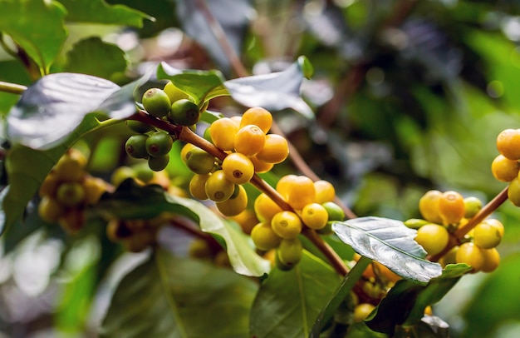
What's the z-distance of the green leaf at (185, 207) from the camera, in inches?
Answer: 14.6
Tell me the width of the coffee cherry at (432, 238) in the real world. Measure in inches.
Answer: 0.5
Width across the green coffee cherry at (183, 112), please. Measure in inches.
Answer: 0.5
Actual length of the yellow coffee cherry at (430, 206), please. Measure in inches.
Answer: 0.6
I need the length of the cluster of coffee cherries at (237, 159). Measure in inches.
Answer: 1.8
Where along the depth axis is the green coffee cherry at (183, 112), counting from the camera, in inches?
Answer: 12.0
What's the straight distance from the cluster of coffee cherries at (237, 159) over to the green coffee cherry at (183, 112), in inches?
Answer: 1.1
